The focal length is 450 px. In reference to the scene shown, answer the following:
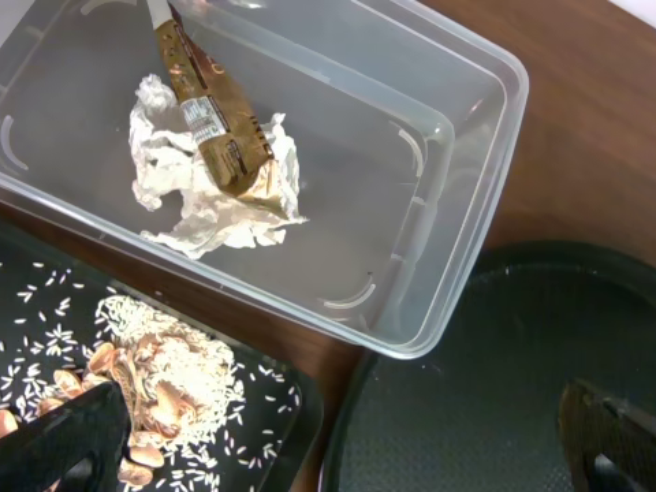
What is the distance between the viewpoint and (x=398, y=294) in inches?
12.31

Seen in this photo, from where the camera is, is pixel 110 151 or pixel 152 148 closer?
pixel 152 148

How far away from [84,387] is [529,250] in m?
0.319

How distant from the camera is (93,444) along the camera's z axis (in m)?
0.084

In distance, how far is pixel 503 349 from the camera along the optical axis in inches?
12.81

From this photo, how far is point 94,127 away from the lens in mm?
314

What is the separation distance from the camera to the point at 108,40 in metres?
0.328

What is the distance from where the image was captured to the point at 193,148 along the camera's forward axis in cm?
27.5

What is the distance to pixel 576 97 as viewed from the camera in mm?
382

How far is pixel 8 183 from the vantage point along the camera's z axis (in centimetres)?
21.6

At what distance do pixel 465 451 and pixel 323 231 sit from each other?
186 mm

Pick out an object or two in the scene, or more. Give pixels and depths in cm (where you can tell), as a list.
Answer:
- clear tub (457, 178)
- beige food scraps (168, 383): 28.1 cm
- gold-brown wrapper (216, 116): 27.8 cm
- crumpled white tissue (204, 205): 27.0 cm
- round black tray (565, 340): 33.3 cm

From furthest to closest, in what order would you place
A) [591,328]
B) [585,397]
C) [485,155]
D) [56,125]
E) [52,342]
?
[591,328]
[56,125]
[52,342]
[485,155]
[585,397]

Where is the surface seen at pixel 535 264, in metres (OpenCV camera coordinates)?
(0.162, 0.014, 0.338)

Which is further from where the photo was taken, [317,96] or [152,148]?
[317,96]

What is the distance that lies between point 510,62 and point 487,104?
37 mm

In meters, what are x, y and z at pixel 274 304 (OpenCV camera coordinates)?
(-0.027, 0.029, 0.226)

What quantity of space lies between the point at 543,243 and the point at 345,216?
15.4 cm
